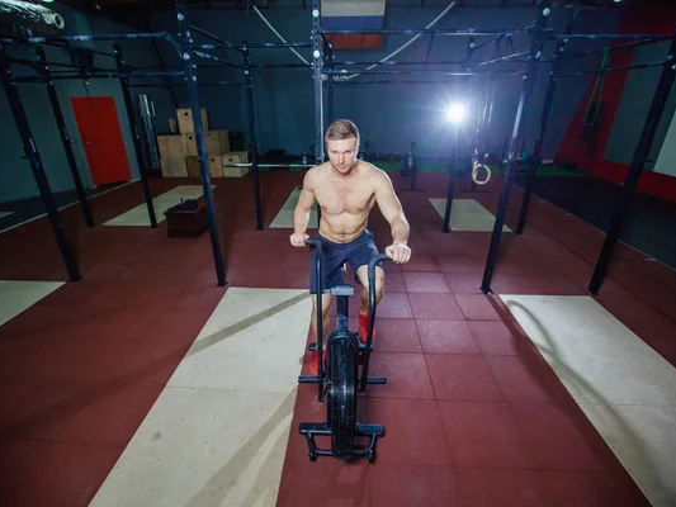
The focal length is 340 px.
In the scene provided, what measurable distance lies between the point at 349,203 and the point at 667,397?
8.83 feet

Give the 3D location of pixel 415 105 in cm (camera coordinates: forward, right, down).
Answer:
(1096, 252, -483)

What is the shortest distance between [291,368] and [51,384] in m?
1.80

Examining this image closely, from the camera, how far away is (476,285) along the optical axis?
12.9 feet

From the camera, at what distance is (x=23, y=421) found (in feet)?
7.29

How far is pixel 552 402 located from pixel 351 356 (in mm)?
1616

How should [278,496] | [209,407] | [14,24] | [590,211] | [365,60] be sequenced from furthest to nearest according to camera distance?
[365,60]
[590,211]
[14,24]
[209,407]
[278,496]

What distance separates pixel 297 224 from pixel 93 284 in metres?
2.98

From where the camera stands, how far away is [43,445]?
2.07 metres

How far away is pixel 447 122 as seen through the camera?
11064 millimetres

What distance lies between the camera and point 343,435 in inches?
71.0

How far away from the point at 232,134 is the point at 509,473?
1089cm

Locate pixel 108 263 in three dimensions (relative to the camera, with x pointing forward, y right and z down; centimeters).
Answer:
(438, -302, 12)

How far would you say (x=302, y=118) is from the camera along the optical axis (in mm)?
11174

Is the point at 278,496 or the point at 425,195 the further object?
the point at 425,195

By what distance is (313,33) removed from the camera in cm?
268

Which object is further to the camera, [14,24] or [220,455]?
[14,24]

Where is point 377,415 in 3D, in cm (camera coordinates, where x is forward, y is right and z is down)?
(228, 27, 110)

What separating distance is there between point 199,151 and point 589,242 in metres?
5.65

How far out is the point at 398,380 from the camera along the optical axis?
256 cm

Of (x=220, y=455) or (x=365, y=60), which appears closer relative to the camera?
(x=220, y=455)

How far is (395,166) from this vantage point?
10.8 meters

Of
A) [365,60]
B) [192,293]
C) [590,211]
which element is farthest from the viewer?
[365,60]
